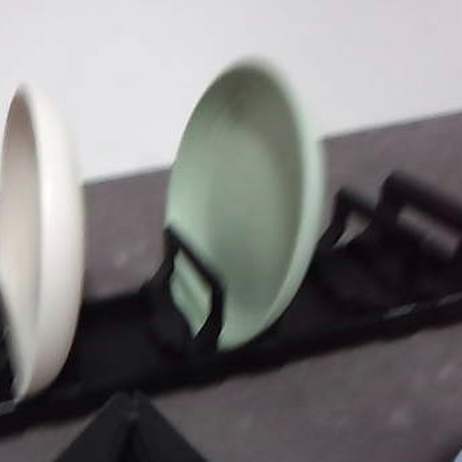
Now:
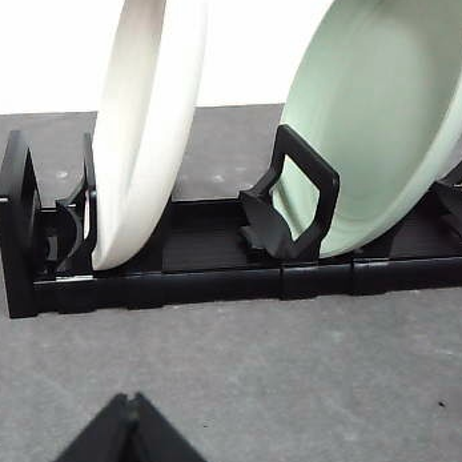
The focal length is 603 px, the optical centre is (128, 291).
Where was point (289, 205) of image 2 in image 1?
[188, 291]
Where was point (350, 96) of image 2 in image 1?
[225, 191]
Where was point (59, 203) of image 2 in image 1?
out of view
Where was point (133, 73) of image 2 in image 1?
[27, 196]
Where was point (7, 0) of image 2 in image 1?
out of view
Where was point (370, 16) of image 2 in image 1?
[230, 122]
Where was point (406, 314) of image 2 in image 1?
[302, 388]
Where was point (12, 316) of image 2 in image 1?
out of view
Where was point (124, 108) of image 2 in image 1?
[23, 228]
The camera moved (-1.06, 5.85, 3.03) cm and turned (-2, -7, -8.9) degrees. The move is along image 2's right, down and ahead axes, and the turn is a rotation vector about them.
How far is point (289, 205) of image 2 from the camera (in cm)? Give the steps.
Same point in image 1: (188, 291)
Lens distortion: small
Without the rotation = (188, 291) rotated by (2, 7, 8.9) degrees = (264, 285)
Shift in y = 285 − 205 = 80 px
Pixels from centre = 285 − 291 = -6 px
Depth = (focal length × move down − pixels from centre × move ahead) ÷ shift = (603 × 5.85 − (-6) × 3.03) ÷ 80 = (3527.55 − (-18.18)) ÷ 80 = 3545.73 ÷ 80 = 44.3 cm
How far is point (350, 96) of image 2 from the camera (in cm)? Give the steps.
Same point in image 1: (225, 191)
Lens distortion: small
Without the rotation = (225, 191) rotated by (2, 7, 8.9) degrees = (320, 189)
Shift in y = 189 − 96 = 93 px
Pixels from centre = 189 − 291 = -102 px
Depth = (focal length × move down − pixels from centre × move ahead) ÷ shift = (603 × 5.85 − (-102) × 3.03) ÷ 93 = (3527.55 − (-309.06)) ÷ 93 = 3836.61 ÷ 93 = 41.3 cm
